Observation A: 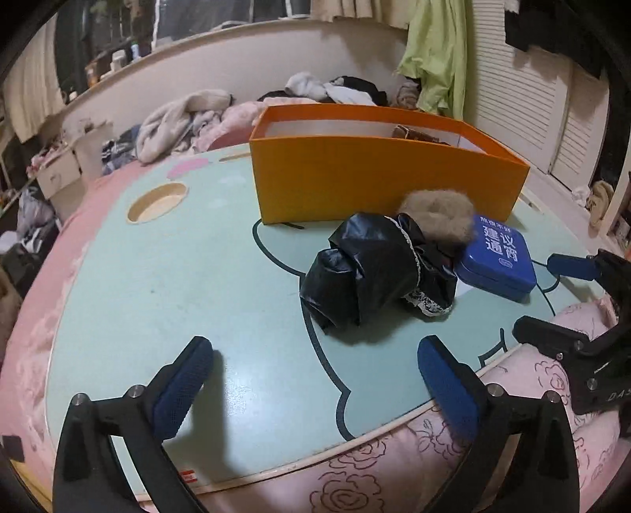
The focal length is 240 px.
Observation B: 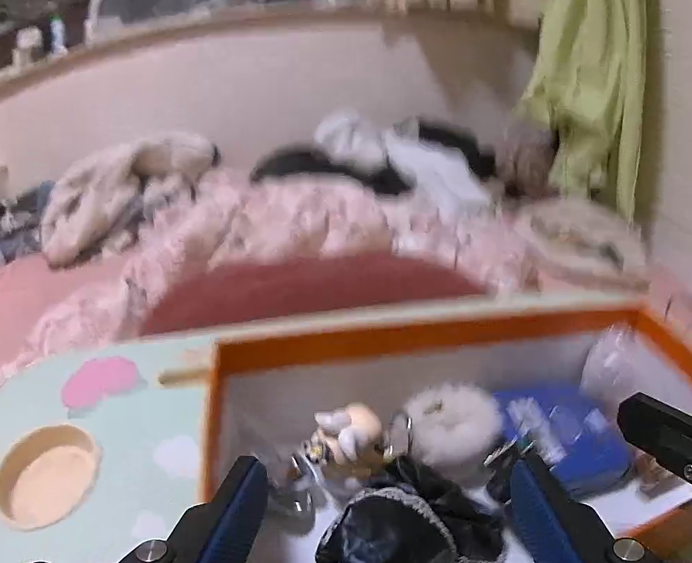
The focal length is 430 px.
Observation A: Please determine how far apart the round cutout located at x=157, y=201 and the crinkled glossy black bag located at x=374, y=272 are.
Close to 9.9 inches.

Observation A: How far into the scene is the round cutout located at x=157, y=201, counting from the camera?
Roughly 8.9 inches from the viewpoint.

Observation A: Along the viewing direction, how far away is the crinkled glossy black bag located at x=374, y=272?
3.8 inches or so.

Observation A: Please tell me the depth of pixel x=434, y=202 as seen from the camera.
It's roughly 5.6 inches from the lens.

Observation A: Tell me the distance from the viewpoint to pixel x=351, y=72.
Maybe 39.3 inches.

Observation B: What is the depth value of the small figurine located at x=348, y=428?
It's 6.6 inches away.

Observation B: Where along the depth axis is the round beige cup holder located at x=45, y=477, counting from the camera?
7.3 inches or so.

